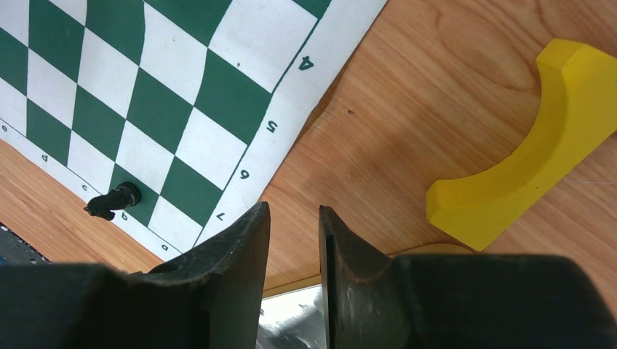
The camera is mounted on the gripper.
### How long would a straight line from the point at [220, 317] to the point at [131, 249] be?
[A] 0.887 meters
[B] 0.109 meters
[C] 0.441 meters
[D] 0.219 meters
D

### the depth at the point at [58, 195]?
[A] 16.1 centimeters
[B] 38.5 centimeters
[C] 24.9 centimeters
C

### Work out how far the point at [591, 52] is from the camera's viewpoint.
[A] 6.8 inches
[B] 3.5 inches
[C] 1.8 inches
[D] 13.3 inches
B

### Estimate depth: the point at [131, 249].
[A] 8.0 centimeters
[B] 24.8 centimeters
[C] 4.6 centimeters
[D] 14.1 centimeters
B

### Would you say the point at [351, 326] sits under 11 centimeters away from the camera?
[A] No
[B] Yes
B

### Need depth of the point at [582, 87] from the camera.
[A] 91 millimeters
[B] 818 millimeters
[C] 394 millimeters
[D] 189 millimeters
A

